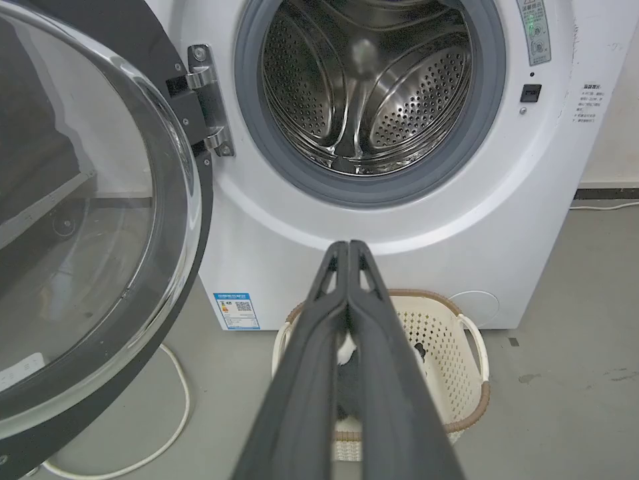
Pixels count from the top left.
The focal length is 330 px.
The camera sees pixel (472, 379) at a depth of 44.8 centimetres.
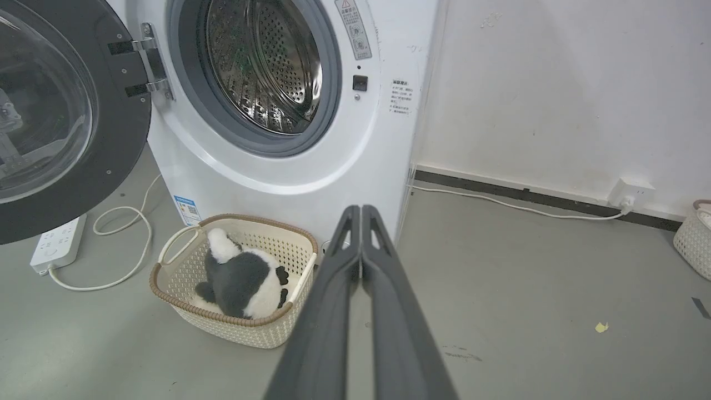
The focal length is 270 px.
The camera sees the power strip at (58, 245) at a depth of 71.1 centimetres.
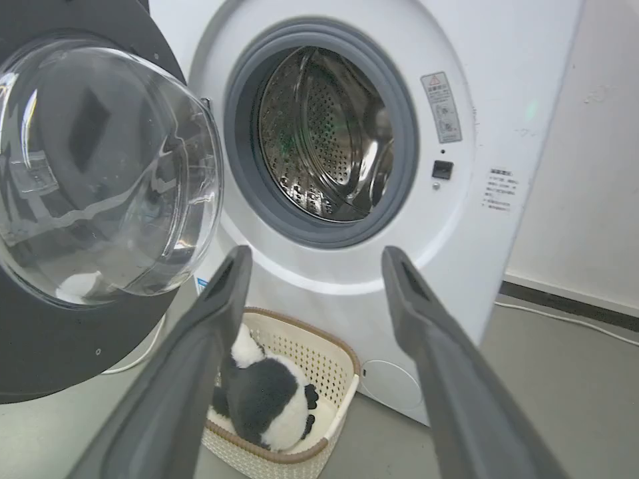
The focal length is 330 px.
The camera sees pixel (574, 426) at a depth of 61.1 centimetres.
